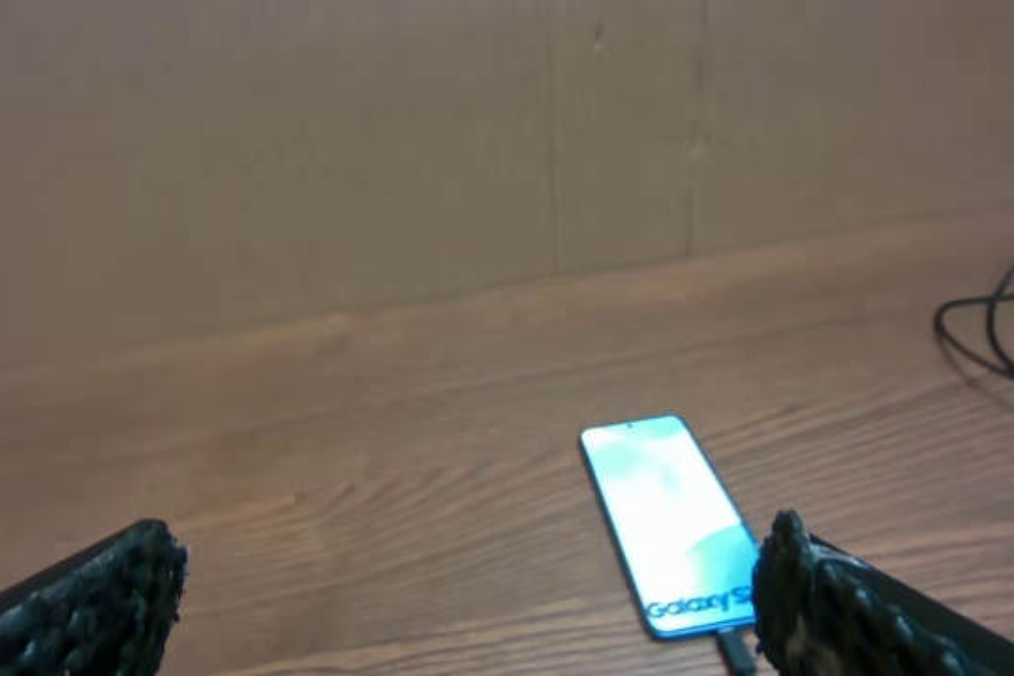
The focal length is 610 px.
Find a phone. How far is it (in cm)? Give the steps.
Position in the image: (682, 536)
Opposite edges: (617, 545), (734, 503)
Apparent size = sqrt((734 - 617)^2 + (545 - 503)^2) = 124 px
True size ≈ 7.7 cm
Distance from the camera = focal length * true size / apparent size = 610 * 7.7 / 124 = 37.9 cm
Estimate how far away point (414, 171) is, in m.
0.58
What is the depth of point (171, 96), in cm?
51.9
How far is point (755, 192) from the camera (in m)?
0.64
